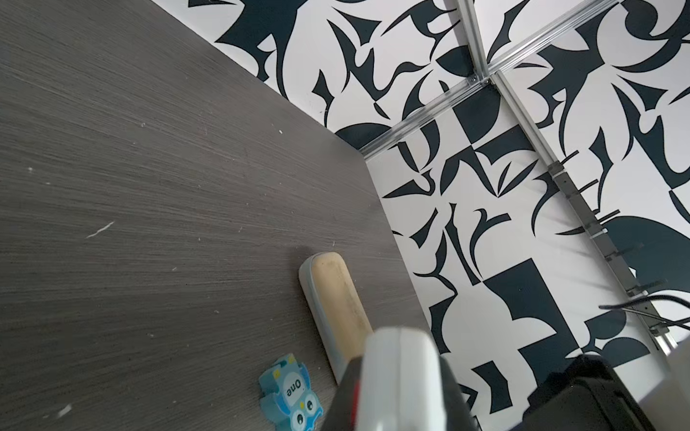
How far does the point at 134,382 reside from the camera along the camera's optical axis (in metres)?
0.261

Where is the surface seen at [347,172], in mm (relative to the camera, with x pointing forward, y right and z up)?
(808, 14, 103)

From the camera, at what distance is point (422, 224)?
2.973 ft

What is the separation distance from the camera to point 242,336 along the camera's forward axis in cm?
34.8

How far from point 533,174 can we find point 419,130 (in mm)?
347

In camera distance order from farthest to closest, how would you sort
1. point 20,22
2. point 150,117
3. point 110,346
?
point 150,117 > point 20,22 > point 110,346

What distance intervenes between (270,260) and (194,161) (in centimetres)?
13.8

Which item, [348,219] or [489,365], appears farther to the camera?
[489,365]

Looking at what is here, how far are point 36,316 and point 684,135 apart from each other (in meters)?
1.048

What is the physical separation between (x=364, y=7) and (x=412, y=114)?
392mm

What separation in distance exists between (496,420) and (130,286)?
0.798 m

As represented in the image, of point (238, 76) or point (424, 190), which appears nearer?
point (238, 76)

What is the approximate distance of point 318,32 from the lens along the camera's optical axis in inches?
24.44

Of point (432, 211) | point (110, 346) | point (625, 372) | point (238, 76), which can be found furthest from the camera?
point (432, 211)

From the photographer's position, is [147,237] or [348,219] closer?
[147,237]

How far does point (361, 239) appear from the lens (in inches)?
27.16

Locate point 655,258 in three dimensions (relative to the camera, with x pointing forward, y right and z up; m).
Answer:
(0.618, 0.673, -0.091)

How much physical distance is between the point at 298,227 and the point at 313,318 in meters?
0.134

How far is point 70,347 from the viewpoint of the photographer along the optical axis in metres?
0.242

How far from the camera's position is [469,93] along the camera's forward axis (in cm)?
88.2

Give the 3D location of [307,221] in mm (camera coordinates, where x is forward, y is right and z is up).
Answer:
(544, -56, -7)

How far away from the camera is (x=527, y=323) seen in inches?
28.98

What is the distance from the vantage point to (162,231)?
0.328 meters
